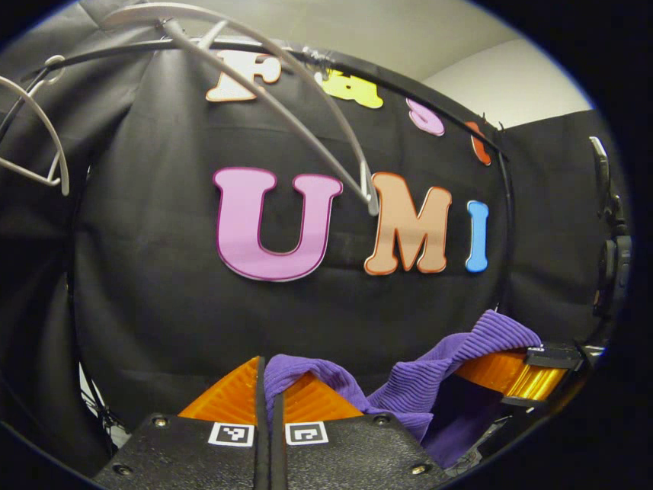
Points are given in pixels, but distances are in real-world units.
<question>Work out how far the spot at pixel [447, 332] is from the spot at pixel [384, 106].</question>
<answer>86.4 cm.</answer>
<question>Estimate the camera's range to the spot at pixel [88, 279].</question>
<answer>32.8 cm.</answer>
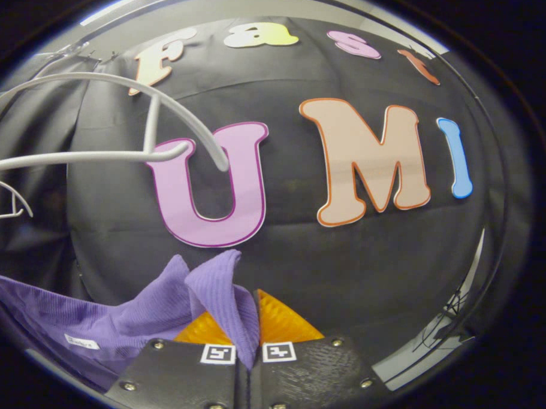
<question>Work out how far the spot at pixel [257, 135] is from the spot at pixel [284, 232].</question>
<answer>23.0 cm.</answer>
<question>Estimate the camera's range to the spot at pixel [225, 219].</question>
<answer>38.0 cm.</answer>
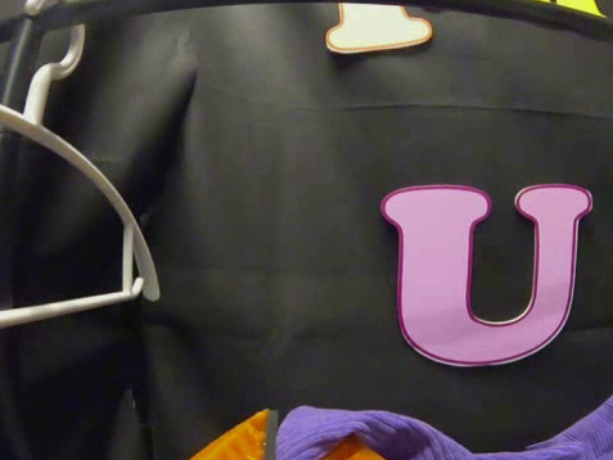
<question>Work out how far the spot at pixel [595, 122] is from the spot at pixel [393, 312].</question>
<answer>45.6 cm.</answer>
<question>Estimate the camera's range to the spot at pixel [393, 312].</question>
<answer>50.8 cm.</answer>
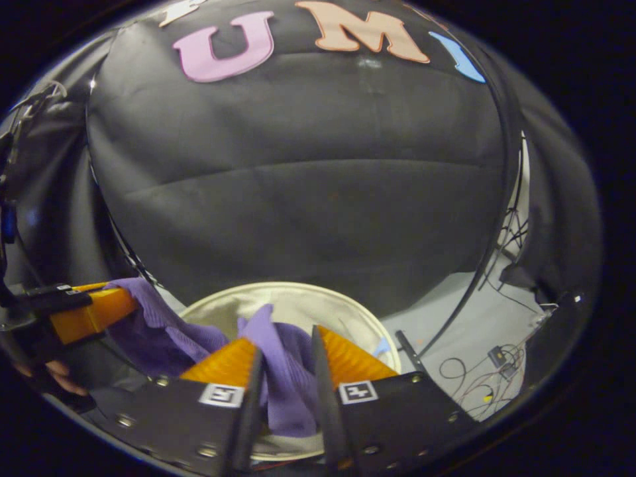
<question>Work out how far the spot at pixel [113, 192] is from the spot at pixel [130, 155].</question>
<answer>13.0 cm.</answer>
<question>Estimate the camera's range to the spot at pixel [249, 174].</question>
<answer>44.3 cm.</answer>
